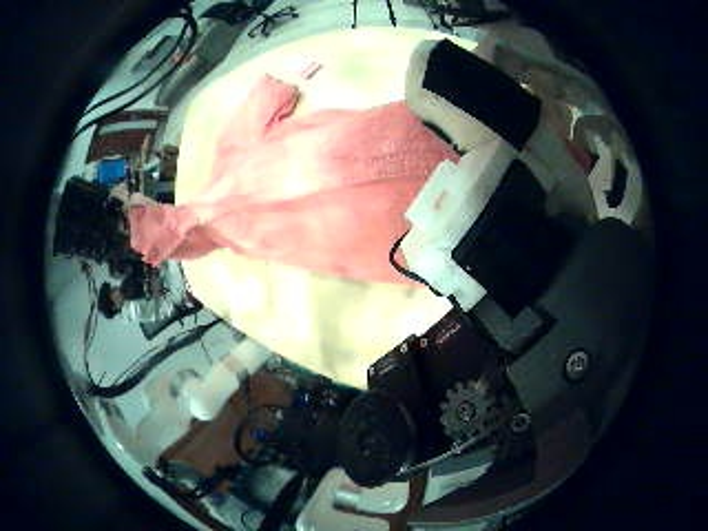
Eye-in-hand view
**Question:** Please tell me the depth of pixel [361, 151] as seen from the camera.
Options: 354 mm | 199 mm
**Answer:** 199 mm

**Question:** Could you estimate how far pixel [290, 246] is from the camera?
Options: 488 mm | 166 mm | 284 mm
**Answer:** 284 mm

**Question:** Which lies at a shorter distance from the camera: pixel [321, 160] or pixel [293, 332]?
Options: pixel [321, 160] | pixel [293, 332]
**Answer:** pixel [321, 160]

**Question:** Guess how far pixel [246, 321] is from the lens.
Options: 408 mm | 227 mm
**Answer:** 408 mm

**Question:** Camera-to-pixel [233, 158] range?
Options: 142 mm | 263 mm | 486 mm | 77 mm
**Answer:** 263 mm

**Question:** how far away is pixel [399, 328] from the camera in this shot
Options: 262 mm | 157 mm
**Answer:** 262 mm

